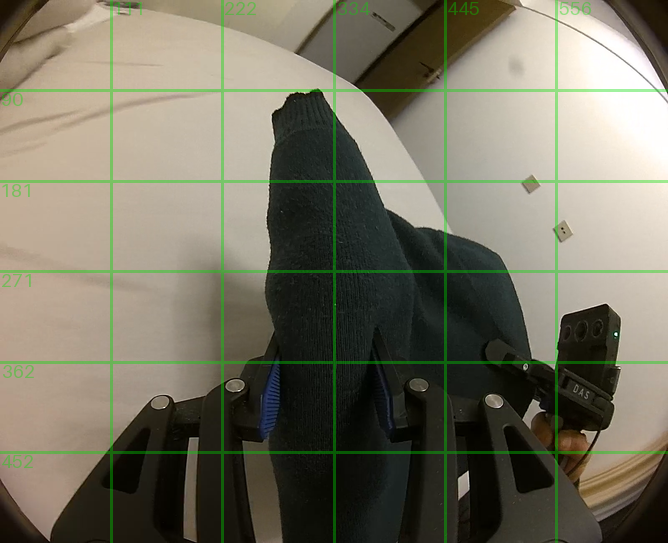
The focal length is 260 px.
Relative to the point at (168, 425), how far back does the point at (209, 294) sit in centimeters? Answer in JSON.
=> {"result_cm": 14.7}
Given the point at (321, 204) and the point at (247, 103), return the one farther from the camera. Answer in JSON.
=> {"result": "point at (247, 103)"}
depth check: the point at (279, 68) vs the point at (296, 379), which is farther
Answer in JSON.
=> {"result": "point at (279, 68)"}
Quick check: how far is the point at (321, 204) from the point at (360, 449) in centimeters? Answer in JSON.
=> {"result_cm": 10.4}
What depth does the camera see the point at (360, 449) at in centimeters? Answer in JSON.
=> {"result_cm": 8.9}
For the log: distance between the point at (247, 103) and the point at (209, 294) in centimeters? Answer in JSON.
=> {"result_cm": 38.4}
